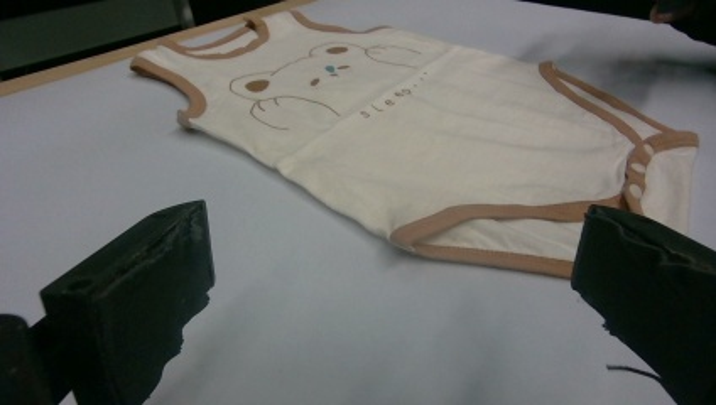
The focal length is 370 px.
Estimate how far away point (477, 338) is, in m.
0.152
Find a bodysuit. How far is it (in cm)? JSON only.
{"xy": [438, 144], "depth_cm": 25.5}
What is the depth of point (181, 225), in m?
0.074
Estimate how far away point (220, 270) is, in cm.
17.6
